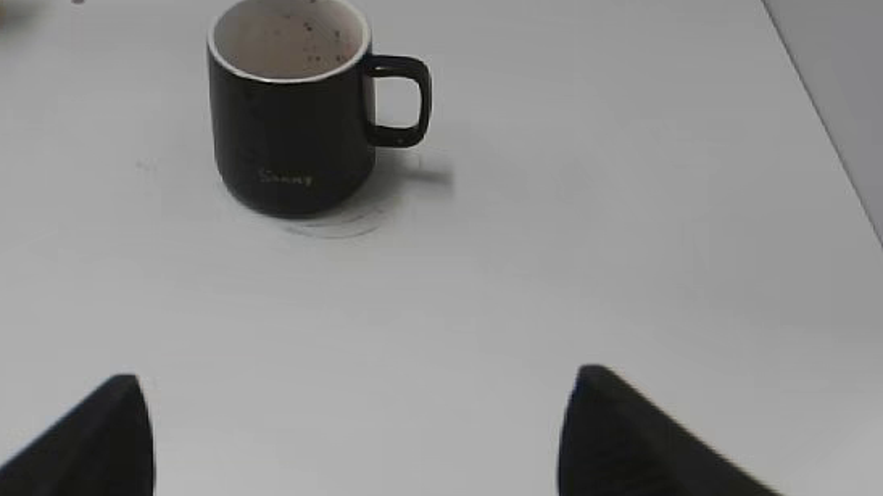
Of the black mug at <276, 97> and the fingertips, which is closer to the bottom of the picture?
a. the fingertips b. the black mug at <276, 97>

a.

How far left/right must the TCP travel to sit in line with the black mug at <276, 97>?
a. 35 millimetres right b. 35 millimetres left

b.

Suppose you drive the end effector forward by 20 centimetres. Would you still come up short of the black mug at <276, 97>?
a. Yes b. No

a.

